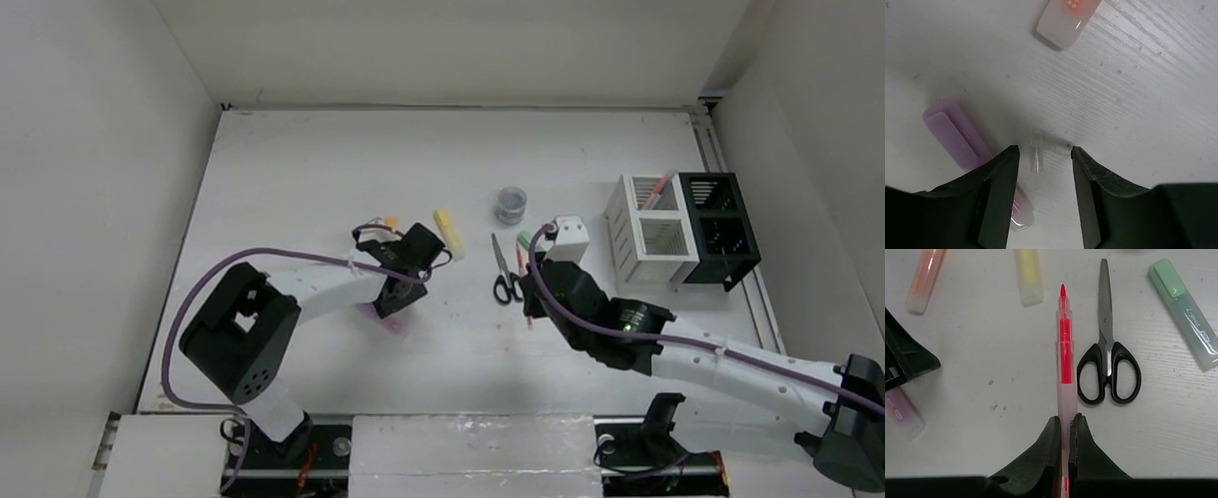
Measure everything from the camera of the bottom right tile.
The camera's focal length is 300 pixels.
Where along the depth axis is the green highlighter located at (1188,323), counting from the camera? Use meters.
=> 0.277m
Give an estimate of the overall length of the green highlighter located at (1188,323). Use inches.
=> 4.6in
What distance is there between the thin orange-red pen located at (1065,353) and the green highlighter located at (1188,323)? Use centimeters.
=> 17.6cm
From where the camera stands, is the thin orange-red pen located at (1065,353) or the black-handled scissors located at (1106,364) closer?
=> the thin orange-red pen
